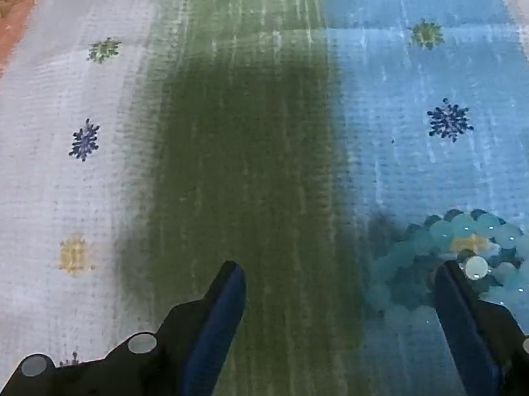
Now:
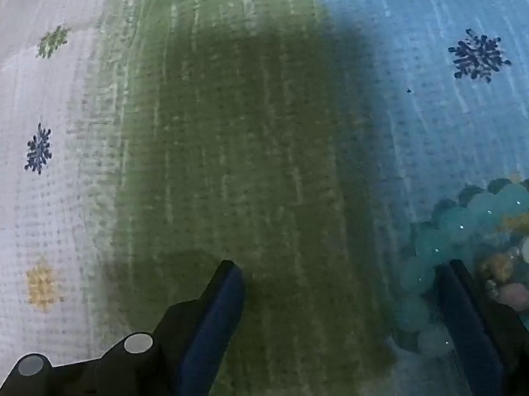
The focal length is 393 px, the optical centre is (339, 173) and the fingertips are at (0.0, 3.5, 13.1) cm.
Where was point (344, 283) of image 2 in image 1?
[329, 274]
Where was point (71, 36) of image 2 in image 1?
[121, 49]
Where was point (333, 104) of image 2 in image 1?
[334, 144]
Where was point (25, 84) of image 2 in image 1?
[75, 82]
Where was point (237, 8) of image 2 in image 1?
[268, 55]
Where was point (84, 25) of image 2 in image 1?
[133, 42]
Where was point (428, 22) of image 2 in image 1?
[414, 89]
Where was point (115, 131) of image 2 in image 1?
[158, 136]
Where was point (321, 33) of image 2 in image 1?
[331, 86]
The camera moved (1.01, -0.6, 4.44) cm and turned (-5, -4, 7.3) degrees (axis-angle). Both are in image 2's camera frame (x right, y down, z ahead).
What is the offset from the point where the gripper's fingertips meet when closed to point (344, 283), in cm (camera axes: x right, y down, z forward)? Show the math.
In image 1: (329, 274)
Lens distortion: small
Without the rotation = (329, 274) rotated by (5, 4, -7.3) degrees = (367, 237)
Shift in y = 237 - 283 = -46 px
Pixels from centre = 237 - 173 = 64 px
Depth = (focal length × move down - pixels from centre × move ahead) / shift = (393 × (-0.6) - 64 × 4.44) / (-46) = (-235.8 - 284.16) / (-46) = -519.96 / (-46) = 11.3 cm
Right of the camera = (x - centre x) × depth / focal length = (344 - 339) × 11.3 / 393 = 0.1 cm
Down from the camera = (y - centre y) × depth / focal length = (283 - 173) × 11.3 / 393 = 3.2 cm
From the fingertips = (right, down, depth) - fingertips = (0.1, 3.2, 11.3) - (0.0, 3.5, 13.1) = (0.1, -0.3, -1.8) cm
Would the fingertips close on that exact spot? yes
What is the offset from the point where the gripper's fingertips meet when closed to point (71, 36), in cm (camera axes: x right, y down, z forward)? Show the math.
In image 1: (121, 49)
Lens distortion: too large to triangulate
Depth ≈ 15.4 cm
Right of the camera ≈ -13.4 cm
Down from the camera ≈ -6.9 cm
From the fingertips = (right, down, depth) - fingertips = (-13.4, -6.9, 15.4) - (0.0, 3.5, 13.1) = (-13.4, -10.4, 2.3) cm
Would the fingertips close on that exact spot? no
